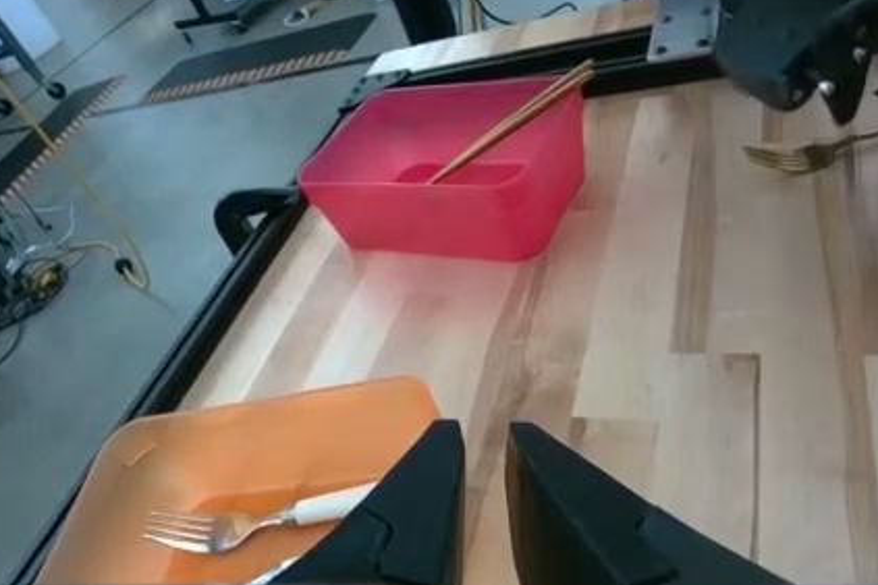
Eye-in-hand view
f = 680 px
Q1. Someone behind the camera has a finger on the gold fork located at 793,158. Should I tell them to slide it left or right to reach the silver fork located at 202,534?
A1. left

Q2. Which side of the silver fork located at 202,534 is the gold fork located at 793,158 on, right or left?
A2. right

